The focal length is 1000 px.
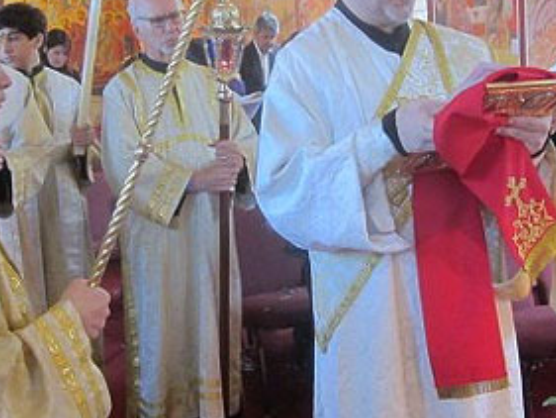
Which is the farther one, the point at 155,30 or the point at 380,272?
the point at 155,30

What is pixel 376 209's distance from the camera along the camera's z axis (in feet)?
7.92

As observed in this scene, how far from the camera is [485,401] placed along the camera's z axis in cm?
248

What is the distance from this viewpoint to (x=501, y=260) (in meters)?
2.50

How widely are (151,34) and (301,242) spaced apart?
79.8 inches

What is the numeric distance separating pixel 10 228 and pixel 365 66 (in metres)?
2.64

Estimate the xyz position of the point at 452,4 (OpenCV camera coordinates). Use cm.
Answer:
(161, -189, 916)

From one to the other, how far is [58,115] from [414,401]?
3.08 meters

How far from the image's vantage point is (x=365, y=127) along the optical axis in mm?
2341

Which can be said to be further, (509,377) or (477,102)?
(509,377)

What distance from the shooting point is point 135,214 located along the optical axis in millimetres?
4322

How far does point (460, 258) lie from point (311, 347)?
2.93 metres

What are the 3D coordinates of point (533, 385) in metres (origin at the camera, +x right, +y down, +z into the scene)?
(1.28, 0.88, 5.10)

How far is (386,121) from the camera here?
2.26m

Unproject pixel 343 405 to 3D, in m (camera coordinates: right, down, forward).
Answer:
(0.16, 0.48, 2.49)

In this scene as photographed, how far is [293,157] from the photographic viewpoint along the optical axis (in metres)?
2.46

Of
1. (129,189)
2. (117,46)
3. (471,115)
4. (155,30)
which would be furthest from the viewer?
(117,46)

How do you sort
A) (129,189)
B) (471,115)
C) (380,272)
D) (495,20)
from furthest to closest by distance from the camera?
(495,20), (380,272), (471,115), (129,189)

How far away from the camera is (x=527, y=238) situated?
7.50 feet

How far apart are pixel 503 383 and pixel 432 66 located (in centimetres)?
79

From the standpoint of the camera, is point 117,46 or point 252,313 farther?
point 117,46

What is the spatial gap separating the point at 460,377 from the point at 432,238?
1.07 feet

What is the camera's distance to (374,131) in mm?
2289
